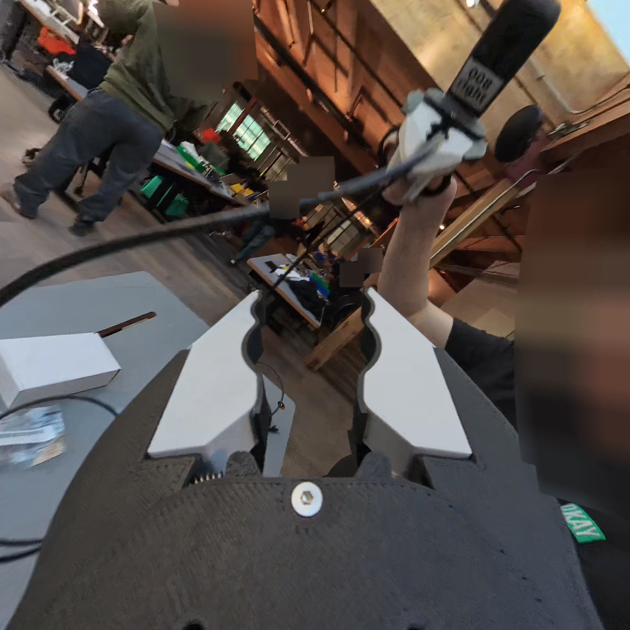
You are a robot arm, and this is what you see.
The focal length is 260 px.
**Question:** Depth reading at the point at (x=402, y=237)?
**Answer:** 0.40 meters

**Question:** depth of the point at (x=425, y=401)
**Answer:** 0.07 meters

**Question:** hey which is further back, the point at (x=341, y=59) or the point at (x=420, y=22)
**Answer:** The point at (x=341, y=59)

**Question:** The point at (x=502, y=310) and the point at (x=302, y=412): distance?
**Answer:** 3.71 meters

